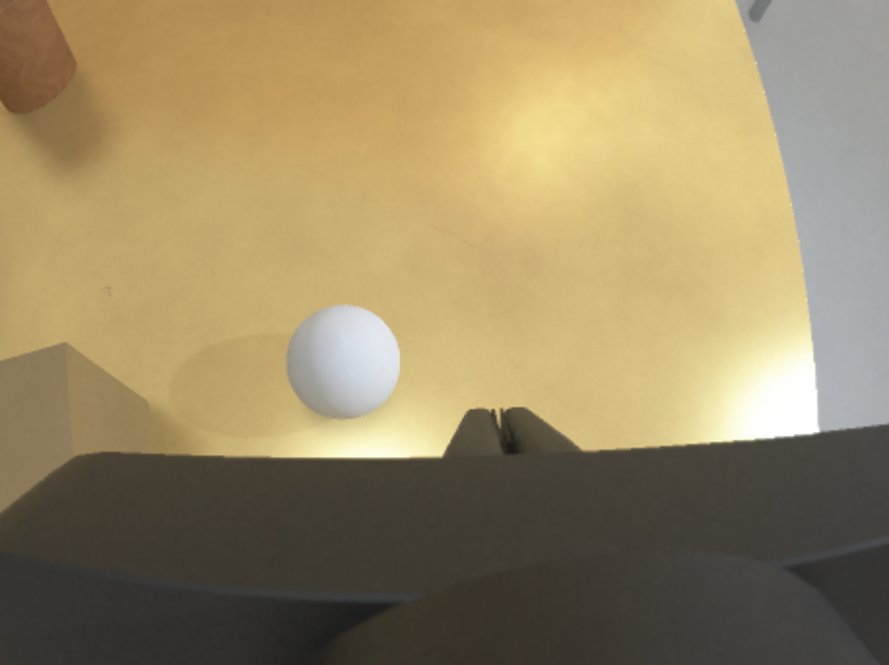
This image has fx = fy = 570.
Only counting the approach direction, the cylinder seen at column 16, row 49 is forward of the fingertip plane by 5 inches.
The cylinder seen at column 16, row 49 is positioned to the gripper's left.
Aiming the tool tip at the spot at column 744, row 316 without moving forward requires 5 inches right and 0 inches up.
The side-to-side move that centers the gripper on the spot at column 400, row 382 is 1 inch left.
